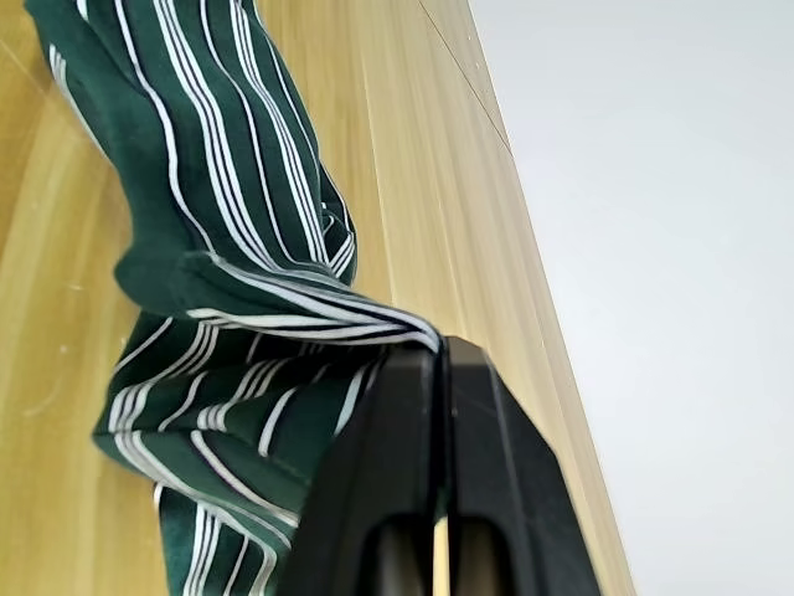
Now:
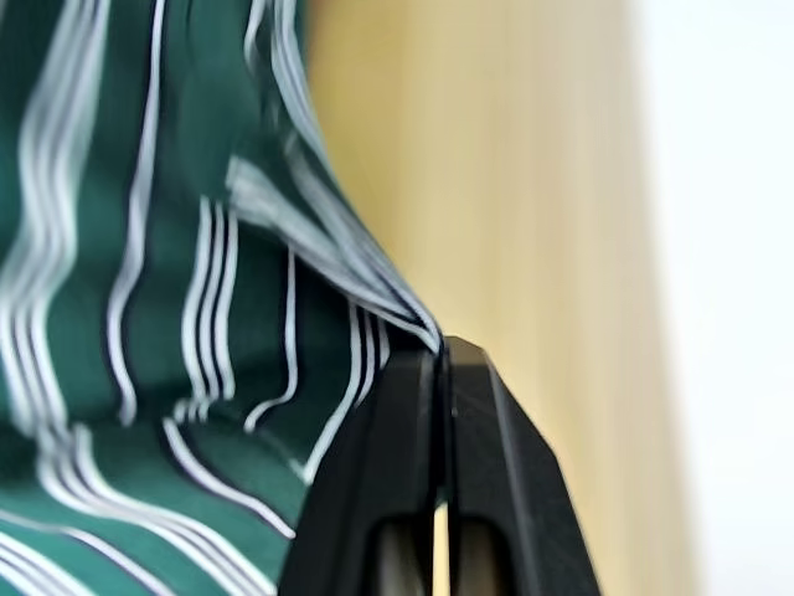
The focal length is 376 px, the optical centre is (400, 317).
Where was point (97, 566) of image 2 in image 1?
out of view
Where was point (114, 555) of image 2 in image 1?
out of view
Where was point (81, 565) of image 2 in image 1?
out of view
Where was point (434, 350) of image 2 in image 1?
on the gripper
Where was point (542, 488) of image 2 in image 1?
on the gripper
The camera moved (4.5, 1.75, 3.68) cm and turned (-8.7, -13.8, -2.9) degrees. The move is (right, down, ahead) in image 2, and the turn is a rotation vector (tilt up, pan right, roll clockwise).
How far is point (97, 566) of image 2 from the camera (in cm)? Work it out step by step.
In image 1: out of view, so can't triangulate
Depth by eye ≈ 12.2 cm
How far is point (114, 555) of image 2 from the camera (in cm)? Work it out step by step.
In image 1: out of view, so can't triangulate
Depth by eye ≈ 12.4 cm
